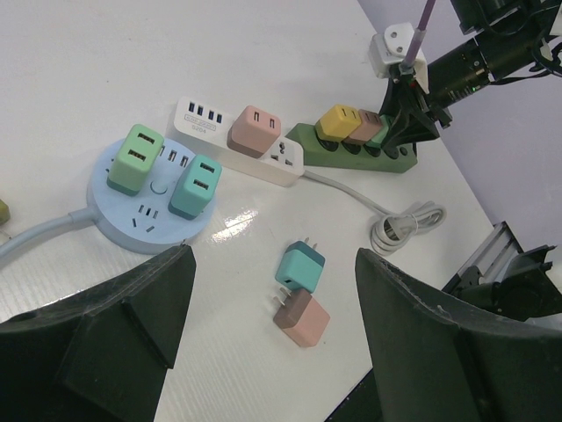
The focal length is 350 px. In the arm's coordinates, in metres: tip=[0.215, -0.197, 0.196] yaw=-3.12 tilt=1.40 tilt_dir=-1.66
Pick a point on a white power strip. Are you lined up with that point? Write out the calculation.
White power strip: at (199, 127)
Where the gripper would land, going straight down: (159, 318)
Offset right in the image ≈ 0.000 m
Offset up in the image ≈ 0.185 m
Image right, in the arm's axes = (cos(yaw), sin(yaw)) = (cos(-3.12), sin(-3.12)) = (-1.000, -0.022)
Image up, in the arm's axes = (-sin(yaw), cos(yaw)) = (0.022, -1.000)
Move = offset right × image right + offset up × image up = 0.000 × (-1.000, -0.022) + 0.185 × (0.022, -1.000) = (0.004, -0.185) m
Goal = tip + move = (0.215, -0.197) + (0.004, -0.185) = (0.219, -0.382) m
Length of the move = √(0.004² + (-0.185)²) = 0.185 m
Lined up (within 0.02 m)? 0.185 ≥ 0.02, so no
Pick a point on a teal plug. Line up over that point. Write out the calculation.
Teal plug: at (301, 265)
Where the gripper would land, going straight down: (159, 318)
Offset right in the image ≈ 0.129 m
Offset up in the image ≈ 0.064 m
Image right, in the arm's axes = (cos(yaw), sin(yaw)) = (cos(-3.12), sin(-3.12)) = (-1.000, -0.022)
Image up, in the arm's axes = (-sin(yaw), cos(yaw)) = (0.022, -1.000)
Move = offset right × image right + offset up × image up = 0.129 × (-1.000, -0.022) + 0.064 × (0.022, -1.000) = (-0.128, -0.067) m
Goal = tip + move = (0.215, -0.197) + (-0.128, -0.067) = (0.087, -0.264) m
Length of the move = √((-0.128)² + (-0.067)²) = 0.144 m
Already lined up (within 0.02 m)? 0.144 ≥ 0.02, so no
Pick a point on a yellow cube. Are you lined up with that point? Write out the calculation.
Yellow cube: at (336, 125)
Where the gripper would land, going straight down: (159, 318)
Offset right in the image ≈ 0.153 m
Offset up in the image ≈ 0.235 m
Image right, in the arm's axes = (cos(yaw), sin(yaw)) = (cos(-3.12), sin(-3.12)) = (-1.000, -0.022)
Image up, in the arm's axes = (-sin(yaw), cos(yaw)) = (0.022, -1.000)
Move = offset right × image right + offset up × image up = 0.153 × (-1.000, -0.022) + 0.235 × (0.022, -1.000) = (-0.148, -0.238) m
Goal = tip + move = (0.215, -0.197) + (-0.148, -0.238) = (0.067, -0.435) m
Length of the move = √((-0.148)² + (-0.238)²) = 0.280 m
Lined up (within 0.02 m)? 0.280 ≥ 0.02, so no
